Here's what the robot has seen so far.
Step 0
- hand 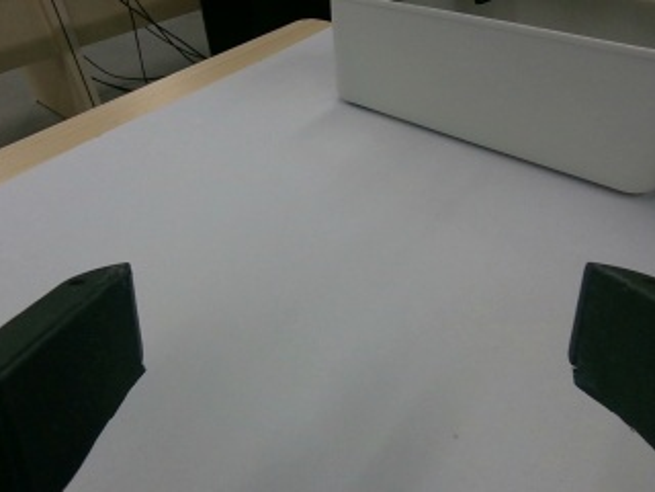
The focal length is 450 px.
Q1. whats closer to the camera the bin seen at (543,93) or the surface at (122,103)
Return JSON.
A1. {"result": "bin seen at (543,93)"}

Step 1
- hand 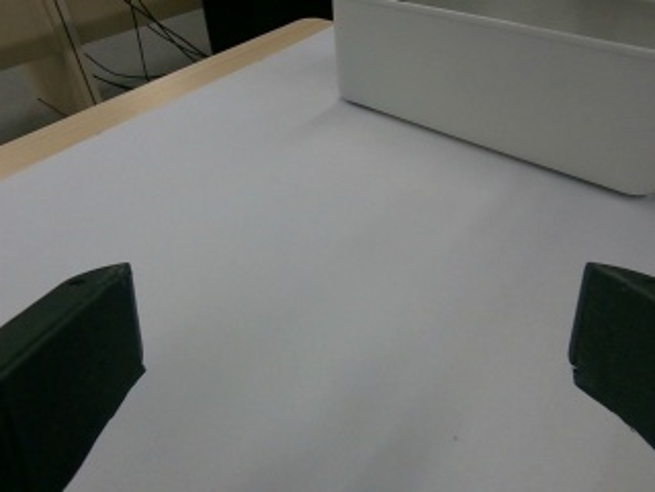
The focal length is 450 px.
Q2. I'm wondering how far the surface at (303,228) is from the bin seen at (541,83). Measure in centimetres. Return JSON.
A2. {"result_cm": 18.2}

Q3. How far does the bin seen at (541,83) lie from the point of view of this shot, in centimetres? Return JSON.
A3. {"result_cm": 29.2}

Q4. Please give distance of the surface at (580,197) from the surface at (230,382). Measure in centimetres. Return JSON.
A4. {"result_cm": 26.5}

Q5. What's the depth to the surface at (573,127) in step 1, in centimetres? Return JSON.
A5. {"result_cm": 29.7}

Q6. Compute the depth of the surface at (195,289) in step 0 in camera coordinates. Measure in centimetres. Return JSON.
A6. {"result_cm": 25.2}

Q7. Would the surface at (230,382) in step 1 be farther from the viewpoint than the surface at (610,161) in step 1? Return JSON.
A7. {"result": false}

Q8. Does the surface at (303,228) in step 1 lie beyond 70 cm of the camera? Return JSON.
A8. {"result": false}

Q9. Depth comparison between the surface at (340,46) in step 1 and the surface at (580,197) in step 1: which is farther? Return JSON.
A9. {"result": "surface at (340,46) in step 1"}

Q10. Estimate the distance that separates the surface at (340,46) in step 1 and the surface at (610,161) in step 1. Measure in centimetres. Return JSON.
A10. {"result_cm": 22.1}

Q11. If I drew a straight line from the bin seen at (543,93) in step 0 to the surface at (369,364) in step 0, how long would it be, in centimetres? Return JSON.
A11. {"result_cm": 21.5}

